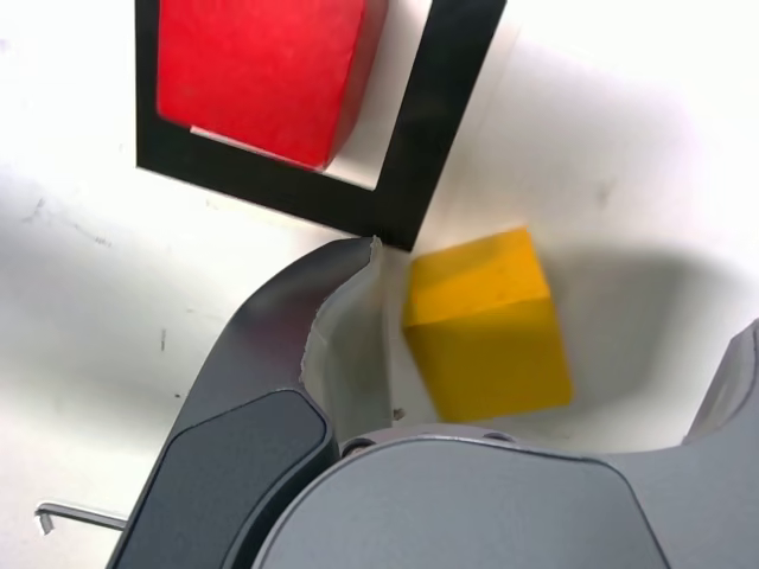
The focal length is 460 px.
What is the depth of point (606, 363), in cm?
17.1
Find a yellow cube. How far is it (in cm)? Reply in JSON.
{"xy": [486, 326], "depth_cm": 12.4}
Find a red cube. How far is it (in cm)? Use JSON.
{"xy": [262, 71], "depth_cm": 9.5}
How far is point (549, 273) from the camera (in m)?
0.155
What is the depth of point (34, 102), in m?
0.147
